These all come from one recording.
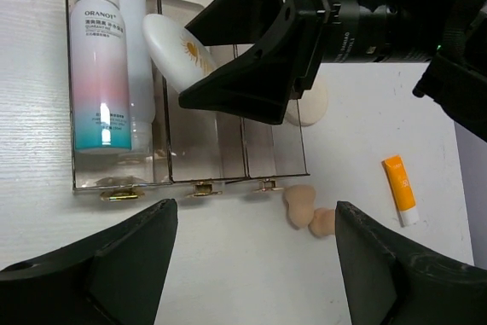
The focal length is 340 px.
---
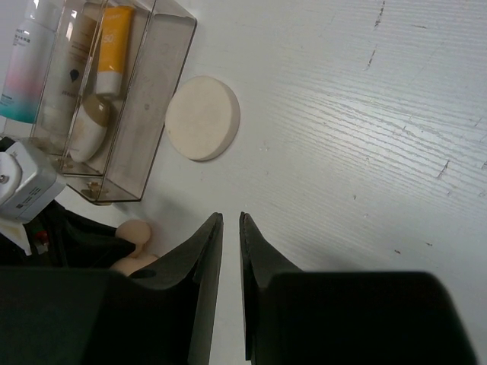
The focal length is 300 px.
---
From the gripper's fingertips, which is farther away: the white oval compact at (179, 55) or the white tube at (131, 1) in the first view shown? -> The white tube
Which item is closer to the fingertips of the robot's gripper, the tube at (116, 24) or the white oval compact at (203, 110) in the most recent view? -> The white oval compact
